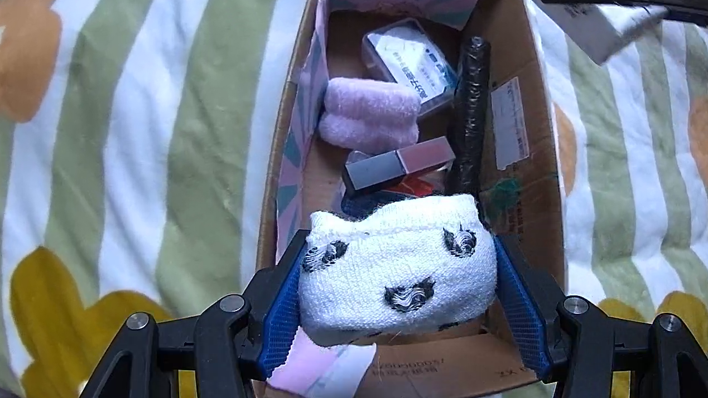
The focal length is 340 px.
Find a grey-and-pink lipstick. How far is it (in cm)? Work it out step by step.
Location: (400, 161)
Opposite edges: (343, 179), (452, 151)
Size in the image = √((452 - 343)² + (179 - 151)²) = 113 px
Physical size ≈ 8.6 cm
Distance = focal length · physical size / size in the image = 340 · 8.6 / 113 = 25.9 cm
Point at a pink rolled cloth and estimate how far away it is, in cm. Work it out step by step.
Location: (369, 114)
Opposite edges: (324, 110), (416, 124)
Size in the image = √((416 - 324)² + (124 - 110)²) = 93 px
Physical size ≈ 7.6 cm
Distance = focal length · physical size / size in the image = 340 · 7.6 / 93 = 27.8 cm
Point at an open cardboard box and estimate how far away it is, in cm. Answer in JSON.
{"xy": [523, 122], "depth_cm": 24.7}
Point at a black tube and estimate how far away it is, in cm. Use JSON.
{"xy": [472, 106], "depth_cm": 27.7}
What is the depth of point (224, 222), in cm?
25.2
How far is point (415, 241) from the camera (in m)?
0.107
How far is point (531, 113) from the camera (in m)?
0.239
